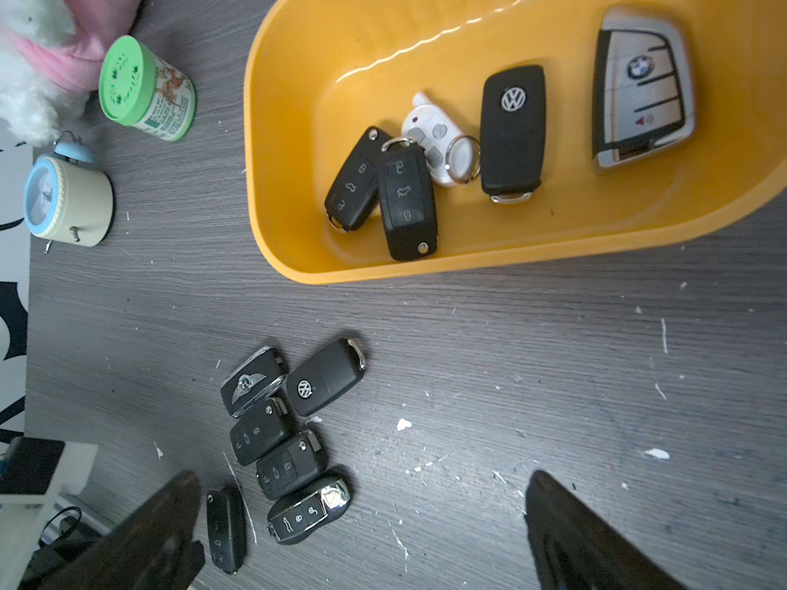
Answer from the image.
Side offset from my fingertips to the black three-button car key at (351, 195)? Answer: 0.016 m left
In image space from the wrist cam, does the gripper go up or down toward the black three-button car key at (351, 195)? Answer: Up
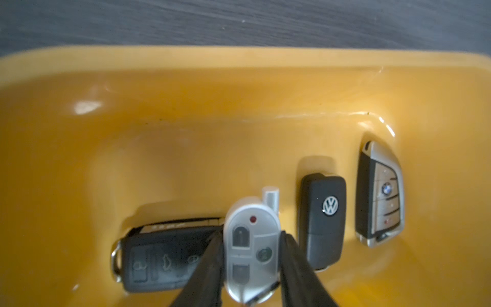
Side offset from my fingertips to the silver car key at (251, 227)? Answer: 0.001 m right
In image space from the wrist cam, does the gripper go up or down toward the silver car key at (251, 227)? Answer: Up
